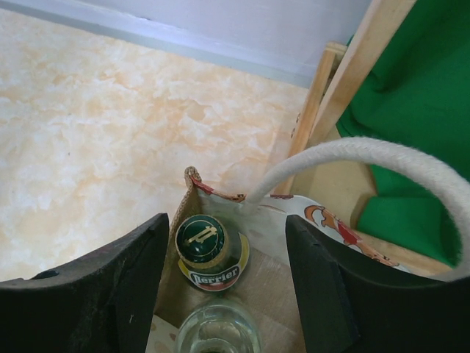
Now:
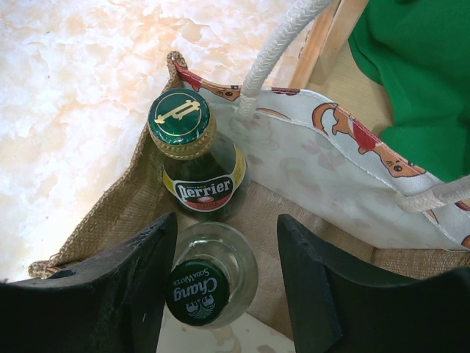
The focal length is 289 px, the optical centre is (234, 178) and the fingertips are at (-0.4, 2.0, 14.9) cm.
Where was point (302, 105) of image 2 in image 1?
[295, 205]
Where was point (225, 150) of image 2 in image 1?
[234, 246]
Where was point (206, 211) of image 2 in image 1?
[216, 290]
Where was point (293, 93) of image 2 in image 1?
[288, 198]
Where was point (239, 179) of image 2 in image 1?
[244, 263]
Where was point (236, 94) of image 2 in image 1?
[241, 199]
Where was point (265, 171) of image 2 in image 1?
[265, 243]
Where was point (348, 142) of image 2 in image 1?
[335, 234]
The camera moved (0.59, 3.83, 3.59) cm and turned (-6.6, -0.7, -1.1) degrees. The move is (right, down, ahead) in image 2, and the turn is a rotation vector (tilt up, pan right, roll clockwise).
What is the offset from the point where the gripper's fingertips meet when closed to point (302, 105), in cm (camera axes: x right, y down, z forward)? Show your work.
In image 1: (295, 205)
Lens distortion: small
Without the rotation = (295, 205) rotated by (6.6, 0.7, 1.1) degrees = (298, 173)
Parallax in y = 173 − 105 = 68 px
Pixels from centre = 173 − 178 = -5 px
Depth = (focal length × move down − pixels from centre × move ahead) ÷ parallax = (289 × 3.83 − (-5) × 3.59) ÷ 68 = (1106.87 − (-17.95)) ÷ 68 = 1124.82 ÷ 68 = 16.5 cm
Right of the camera = (x − centre x) × depth ÷ focal length = (302 − 234) × 16.5 ÷ 289 = 3.9 cm
Down from the camera = (y − centre y) × depth ÷ focal length = (105 − 178) × 16.5 ÷ 289 = -4.2 cm
Offset = (right, down, depth) − fingertips = (3.9, -4.2, 16.5) − (-0.4, 2.0, 14.9) = (4.3, -6.2, 1.6) cm
Is that point where the fingertips would close? no
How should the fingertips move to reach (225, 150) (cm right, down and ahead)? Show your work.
In image 1: (234, 246)
Lens distortion: small
Without the rotation = (234, 246) rotated by (6.6, 0.7, 1.1) degrees = (237, 212)
Parallax in y = 212 − 150 = 62 px
Pixels from centre = 212 − 178 = 34 px
Depth = (focal length × move down − pixels from centre × move ahead) ÷ parallax = (289 × 3.83 − 34 × 3.59) ÷ 62 = (1106.87 − 122.06) ÷ 62 = 984.81 ÷ 62 = 15.9 cm
Right of the camera = (x − centre x) × depth ÷ focal length = (225 − 234) × 15.9 ÷ 289 = -0.5 cm
Down from the camera = (y − centre y) × depth ÷ focal length = (150 − 178) × 15.9 ÷ 289 = -1.5 cm
Offset = (right, down, depth) − fingertips = (-0.5, -1.5, 15.9) − (-0.4, 2.0, 14.9) = (-0.1, -3.5, 1.0) cm
Is that point where the fingertips would close? no
